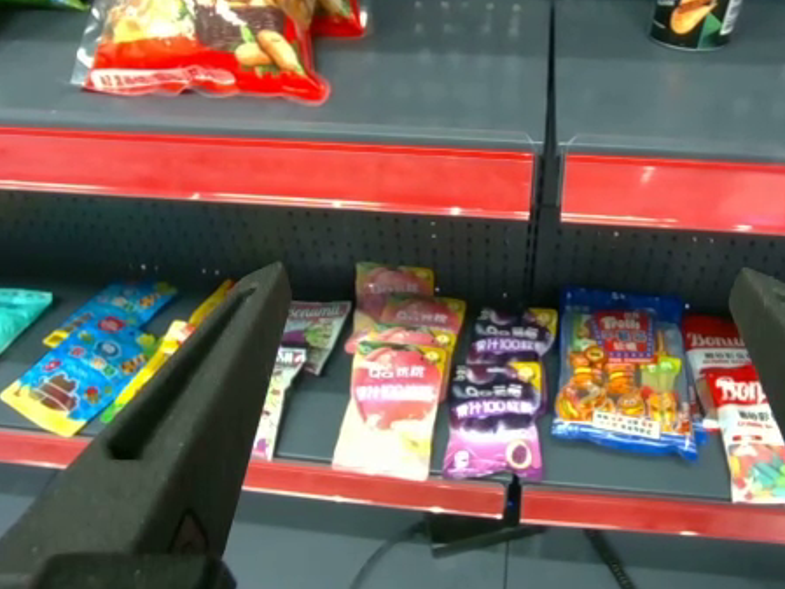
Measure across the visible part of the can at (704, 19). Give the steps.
Real size ≈ 6.1 cm
Endpoints: (653, 19), (735, 19)
Size in the image = 735 − 653 = 82 px
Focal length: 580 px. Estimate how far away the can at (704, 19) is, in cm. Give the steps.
Depth = focal length × real size / size in the image = 580 × 6.1 / 82 = 43.1 cm
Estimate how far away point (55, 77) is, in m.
0.437
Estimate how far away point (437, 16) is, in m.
0.516
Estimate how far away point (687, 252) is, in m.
0.737
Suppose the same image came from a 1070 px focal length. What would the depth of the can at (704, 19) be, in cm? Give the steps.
Depth = focal length × real size / size in the image = 1070 × 6.1 / 82 = 79.6 cm
